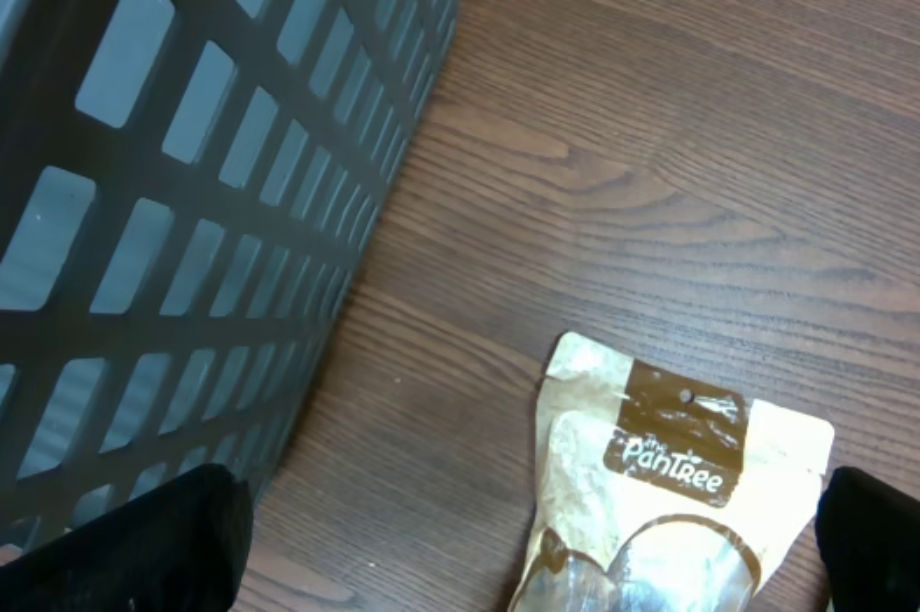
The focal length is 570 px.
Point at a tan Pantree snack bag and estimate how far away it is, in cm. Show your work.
Position in the image: (677, 479)
Endpoints: (535, 470), (796, 535)
Size in pixels = sqrt((796 - 535)^2 + (535 - 470)^2) = 269 px
Physical size ≈ 14.3 cm
Distance from the camera = focal length * physical size / size in pixels = 570 * 14.3 / 269 = 30.3 cm
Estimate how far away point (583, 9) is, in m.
0.338
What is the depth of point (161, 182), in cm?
13.3
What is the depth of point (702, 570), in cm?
29.5
